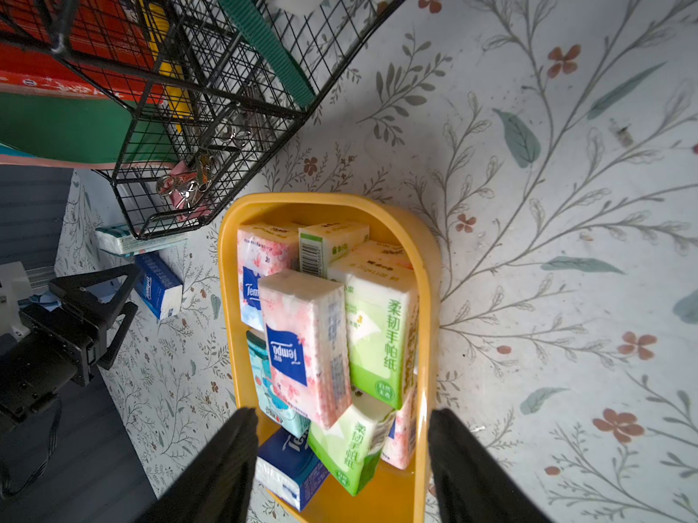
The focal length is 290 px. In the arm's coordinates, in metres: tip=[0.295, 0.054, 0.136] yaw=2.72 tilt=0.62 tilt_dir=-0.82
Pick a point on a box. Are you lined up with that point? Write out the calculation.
Box: pixel (159, 287)
Going straight down, the gripper lands at: (418, 337)
Gap right in the picture ≈ -0.349 m
Gap up in the picture ≈ -0.056 m (measured in the arm's xy plane; from this camera angle, the point appears above the landing spot)
Picture right, in the arm's axes = (cos(yaw), sin(yaw)) = (cos(2.72), sin(2.72)) = (-0.912, 0.409)
Picture up, in the arm's axes = (-sin(yaw), cos(yaw)) = (-0.409, -0.912)
Move = gap right * picture right + gap up * picture up = -0.349 * (-0.912, 0.409) + (-0.056) * (-0.409, -0.912) = (0.341, -0.092) m
Goal = tip + move = (0.295, 0.054) + (0.341, -0.092) = (0.636, -0.038) m
Length of the move = sqrt(0.341^2 + (-0.092)^2) = 0.353 m
Lined up (within 0.02 m)? 0.353 >= 0.02, so no
